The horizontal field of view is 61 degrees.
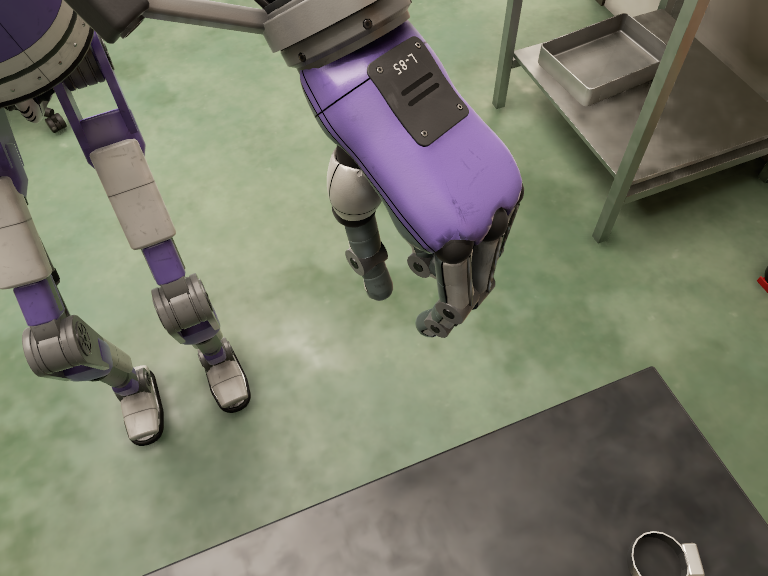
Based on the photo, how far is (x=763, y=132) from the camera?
165.1 centimetres

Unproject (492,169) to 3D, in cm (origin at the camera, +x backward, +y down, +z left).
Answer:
(-27.8, -5.1, -4.7)

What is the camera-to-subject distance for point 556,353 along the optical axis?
1530mm

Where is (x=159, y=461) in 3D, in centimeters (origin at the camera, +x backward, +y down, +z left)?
(-140.4, 37.5, 48.6)

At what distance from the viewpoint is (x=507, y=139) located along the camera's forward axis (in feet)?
6.338

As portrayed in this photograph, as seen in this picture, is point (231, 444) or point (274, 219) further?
point (274, 219)

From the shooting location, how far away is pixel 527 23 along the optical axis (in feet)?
7.370

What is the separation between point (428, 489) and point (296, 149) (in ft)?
5.173

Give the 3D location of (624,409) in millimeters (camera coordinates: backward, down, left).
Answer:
(-515, 96, -191)

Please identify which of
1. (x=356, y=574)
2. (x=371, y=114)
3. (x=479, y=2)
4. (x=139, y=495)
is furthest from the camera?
(x=479, y=2)

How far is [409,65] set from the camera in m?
0.268

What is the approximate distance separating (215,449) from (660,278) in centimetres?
115.4

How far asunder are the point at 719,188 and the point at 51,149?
1.942m

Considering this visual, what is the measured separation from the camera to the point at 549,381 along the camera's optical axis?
1491mm

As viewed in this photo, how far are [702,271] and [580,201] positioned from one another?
361 millimetres

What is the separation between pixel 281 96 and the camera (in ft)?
6.760

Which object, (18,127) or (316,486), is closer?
(316,486)

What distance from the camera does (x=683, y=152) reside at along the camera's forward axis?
1617mm

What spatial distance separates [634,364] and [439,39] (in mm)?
1299

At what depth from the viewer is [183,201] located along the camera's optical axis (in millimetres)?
1821

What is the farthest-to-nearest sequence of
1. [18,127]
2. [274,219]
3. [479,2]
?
[479,2] > [18,127] > [274,219]

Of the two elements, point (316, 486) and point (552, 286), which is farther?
point (552, 286)

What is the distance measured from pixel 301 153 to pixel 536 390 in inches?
38.15
